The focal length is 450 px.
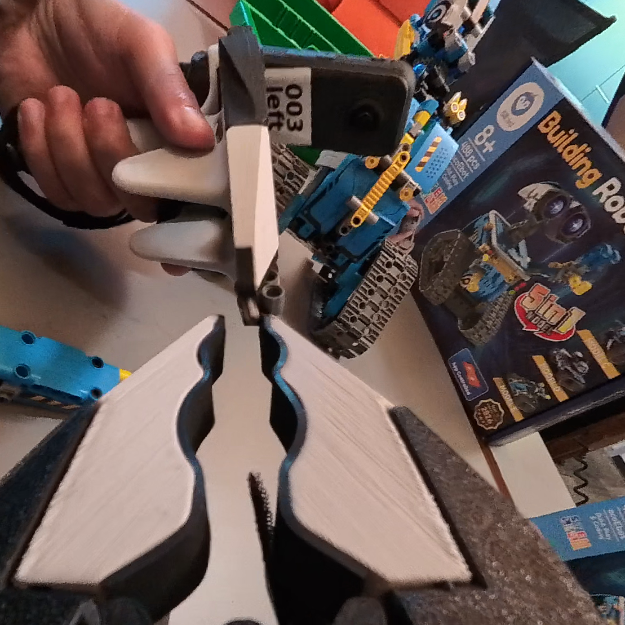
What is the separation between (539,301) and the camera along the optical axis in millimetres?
469

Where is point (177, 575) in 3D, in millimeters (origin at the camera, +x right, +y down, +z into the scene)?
(-21, 41, 64)

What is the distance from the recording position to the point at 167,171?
169 millimetres

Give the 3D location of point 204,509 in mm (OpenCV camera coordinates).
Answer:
(-19, 34, 72)

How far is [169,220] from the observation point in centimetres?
19.8

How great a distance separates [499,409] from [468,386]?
3.9 centimetres

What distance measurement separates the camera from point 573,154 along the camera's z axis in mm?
477

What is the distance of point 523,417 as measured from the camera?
1.501 ft

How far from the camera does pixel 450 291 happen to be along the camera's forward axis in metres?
0.544

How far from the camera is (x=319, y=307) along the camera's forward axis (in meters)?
0.401

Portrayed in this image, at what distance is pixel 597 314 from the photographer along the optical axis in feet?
1.415

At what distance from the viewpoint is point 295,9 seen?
64.3 centimetres

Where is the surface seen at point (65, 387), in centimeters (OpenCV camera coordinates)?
(-10.5, 3.2, 17.6)
